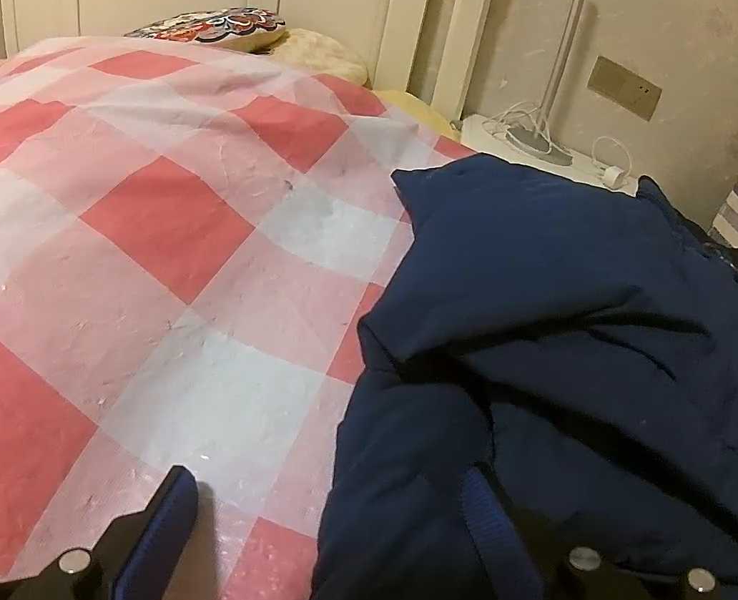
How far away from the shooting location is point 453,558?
0.092m

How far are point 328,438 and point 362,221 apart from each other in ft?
0.405

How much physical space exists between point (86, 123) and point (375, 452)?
0.191 meters

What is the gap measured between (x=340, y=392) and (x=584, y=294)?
86mm

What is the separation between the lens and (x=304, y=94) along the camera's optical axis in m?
0.269

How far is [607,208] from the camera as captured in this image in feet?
0.542

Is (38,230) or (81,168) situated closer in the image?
(38,230)

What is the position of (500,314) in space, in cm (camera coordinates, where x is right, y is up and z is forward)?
(3.8, -0.3, 12.3)

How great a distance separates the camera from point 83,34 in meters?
0.912

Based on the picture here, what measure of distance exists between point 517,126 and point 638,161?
13.08 inches

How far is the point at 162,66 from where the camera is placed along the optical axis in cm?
23.3

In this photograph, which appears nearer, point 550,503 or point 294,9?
point 550,503

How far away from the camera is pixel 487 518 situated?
93 millimetres

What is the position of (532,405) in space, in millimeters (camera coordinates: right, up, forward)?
(51, -31, 126)

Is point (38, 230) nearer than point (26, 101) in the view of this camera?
Yes

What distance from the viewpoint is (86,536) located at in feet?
0.296

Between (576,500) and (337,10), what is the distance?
1009 mm

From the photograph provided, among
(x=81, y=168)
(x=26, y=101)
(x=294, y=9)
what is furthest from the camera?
(x=294, y=9)

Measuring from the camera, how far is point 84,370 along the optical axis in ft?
0.373

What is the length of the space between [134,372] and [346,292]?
91 mm

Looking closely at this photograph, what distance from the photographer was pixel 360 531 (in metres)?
0.097

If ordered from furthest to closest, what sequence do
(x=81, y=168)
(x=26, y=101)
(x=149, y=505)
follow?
(x=26, y=101) → (x=81, y=168) → (x=149, y=505)

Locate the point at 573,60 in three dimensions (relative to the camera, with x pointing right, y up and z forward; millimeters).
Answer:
(460, 545, 804)
